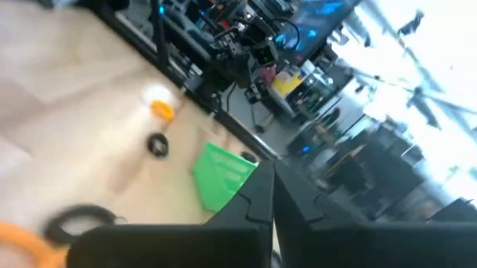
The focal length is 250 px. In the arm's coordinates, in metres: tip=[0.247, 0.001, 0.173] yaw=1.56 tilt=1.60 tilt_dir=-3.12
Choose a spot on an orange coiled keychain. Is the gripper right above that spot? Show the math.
Orange coiled keychain: at (49, 257)
Going straight down, the gripper lands: below the picture
Error right in the picture: about -0.040 m
Error up in the picture: about 0.061 m
Picture right, in the arm's axes = (cos(yaw), sin(yaw)) = (cos(1.56), sin(1.56)) = (0.011, 1.000)
Picture up, in the arm's axes = (-sin(yaw), cos(yaw)) = (-1.000, 0.011)
Move = error right * picture right + error up * picture up = -0.040 * (0.011, 1.000) + 0.061 * (-1.000, 0.011) = (-0.061, -0.039) m
New position = tip + move = (0.247, 0.001) + (-0.061, -0.039) = (0.186, -0.038) m
Length of the move = sqrt((-0.061)^2 + (-0.039)^2) = 0.072 m
Lined up (within 0.02 m)? 0.072 >= 0.02, so no
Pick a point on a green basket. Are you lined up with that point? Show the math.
Green basket: at (229, 171)
Going straight down, the gripper lands: below the picture
Error right in the picture: about 0.103 m
Error up in the picture: about 0.372 m
Picture right, in the arm's axes = (cos(yaw), sin(yaw)) = (cos(1.56), sin(1.56)) = (0.011, 1.000)
Picture up, in the arm's axes = (-sin(yaw), cos(yaw)) = (-1.000, 0.011)
Move = error right * picture right + error up * picture up = 0.103 * (0.011, 1.000) + 0.372 * (-1.000, 0.011) = (-0.371, 0.107) m
New position = tip + move = (0.247, 0.001) + (-0.371, 0.107) = (-0.124, 0.108) m
Length of the move = sqrt((-0.371)^2 + 0.107^2) = 0.386 m
Lined up (within 0.02 m)? 0.386 >= 0.02, so no
